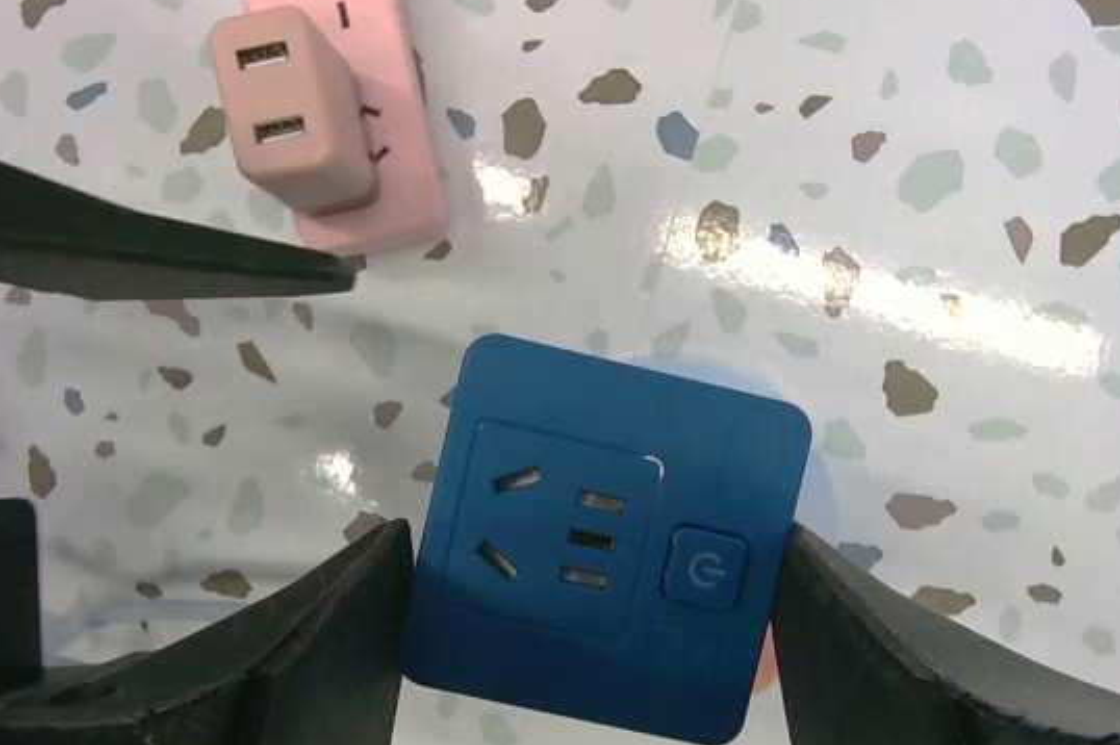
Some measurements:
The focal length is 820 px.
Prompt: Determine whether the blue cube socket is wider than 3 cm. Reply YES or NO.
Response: YES

